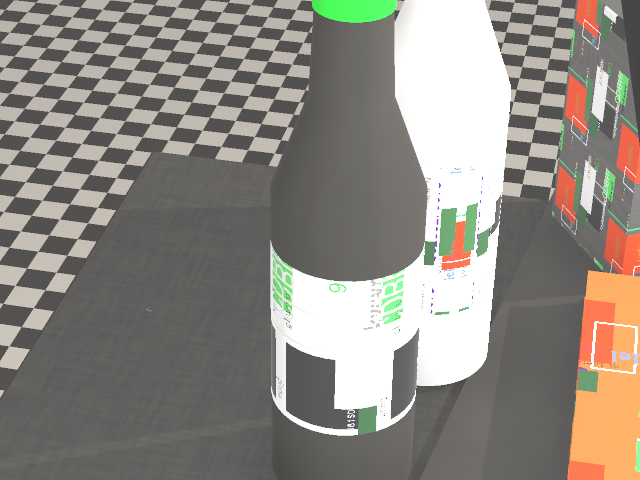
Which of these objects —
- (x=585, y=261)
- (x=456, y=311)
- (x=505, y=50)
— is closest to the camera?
(x=456, y=311)

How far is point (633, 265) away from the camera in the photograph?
768mm

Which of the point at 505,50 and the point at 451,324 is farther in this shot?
the point at 505,50

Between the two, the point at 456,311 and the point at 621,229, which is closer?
the point at 456,311

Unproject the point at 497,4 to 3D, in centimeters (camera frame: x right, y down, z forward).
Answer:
(31.0, -41.1, 272.5)

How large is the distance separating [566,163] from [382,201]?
257mm

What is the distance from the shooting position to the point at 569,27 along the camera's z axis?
2652 millimetres

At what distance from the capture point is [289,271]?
592 millimetres

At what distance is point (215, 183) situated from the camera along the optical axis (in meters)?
0.860

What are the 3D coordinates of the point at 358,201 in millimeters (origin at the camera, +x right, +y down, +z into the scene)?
(14, -14, 568)

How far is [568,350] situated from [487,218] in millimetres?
98

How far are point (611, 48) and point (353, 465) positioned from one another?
0.244m

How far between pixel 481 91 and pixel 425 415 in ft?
0.502

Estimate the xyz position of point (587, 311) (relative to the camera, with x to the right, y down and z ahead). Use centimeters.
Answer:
(12.5, 3.3, 73.1)

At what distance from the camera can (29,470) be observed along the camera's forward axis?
0.664m

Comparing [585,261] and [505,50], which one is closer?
[585,261]

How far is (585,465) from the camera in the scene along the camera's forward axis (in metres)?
0.641

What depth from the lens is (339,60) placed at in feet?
1.803

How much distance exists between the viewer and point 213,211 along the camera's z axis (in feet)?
2.743

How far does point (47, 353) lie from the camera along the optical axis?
0.731m

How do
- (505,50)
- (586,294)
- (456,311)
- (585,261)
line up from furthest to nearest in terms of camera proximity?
(505,50) → (585,261) → (586,294) → (456,311)

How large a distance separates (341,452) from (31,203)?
1.594 meters

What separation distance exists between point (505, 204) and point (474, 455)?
210mm
